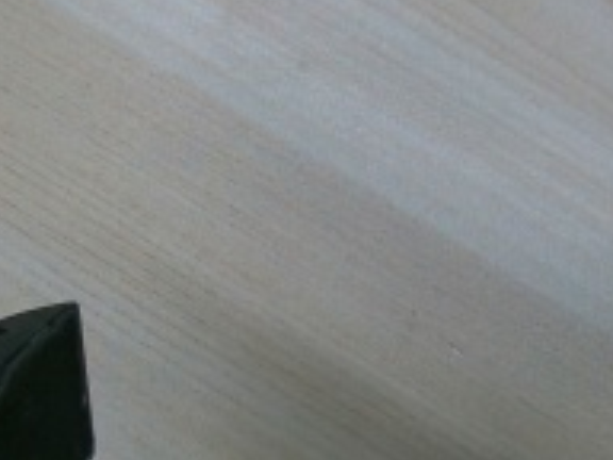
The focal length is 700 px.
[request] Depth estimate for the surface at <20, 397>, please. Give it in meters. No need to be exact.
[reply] 0.07 m
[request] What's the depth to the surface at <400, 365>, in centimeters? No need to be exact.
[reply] 13 cm
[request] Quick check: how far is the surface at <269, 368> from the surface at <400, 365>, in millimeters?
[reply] 25 mm
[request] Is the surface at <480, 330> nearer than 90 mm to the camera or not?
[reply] no
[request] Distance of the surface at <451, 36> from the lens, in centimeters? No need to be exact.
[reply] 15 cm
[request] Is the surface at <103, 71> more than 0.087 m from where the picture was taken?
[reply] yes
